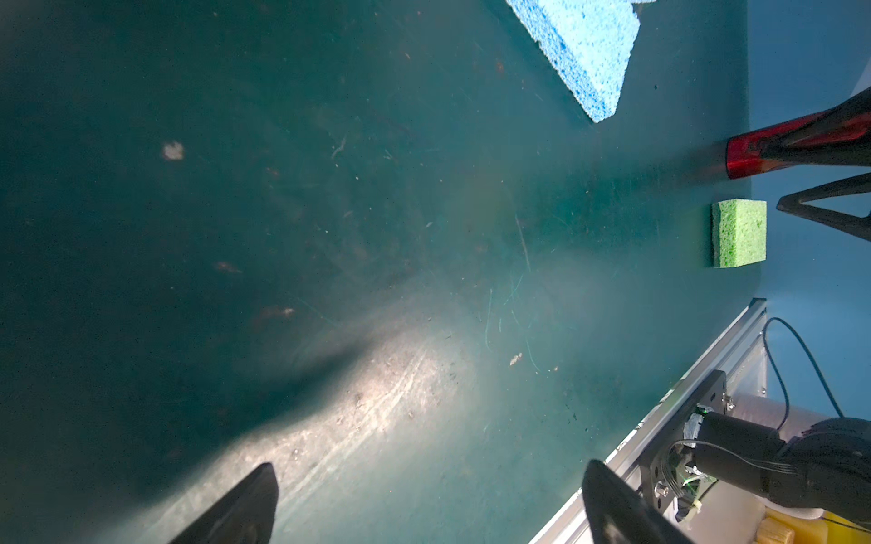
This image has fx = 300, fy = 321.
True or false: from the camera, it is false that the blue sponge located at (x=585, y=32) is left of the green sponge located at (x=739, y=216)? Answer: false
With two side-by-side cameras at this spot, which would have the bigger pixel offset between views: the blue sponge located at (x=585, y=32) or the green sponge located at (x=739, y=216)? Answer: the blue sponge
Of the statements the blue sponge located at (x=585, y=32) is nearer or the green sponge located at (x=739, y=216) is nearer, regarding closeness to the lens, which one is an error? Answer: the green sponge is nearer
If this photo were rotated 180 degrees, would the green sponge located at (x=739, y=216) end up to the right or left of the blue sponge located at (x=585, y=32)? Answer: left
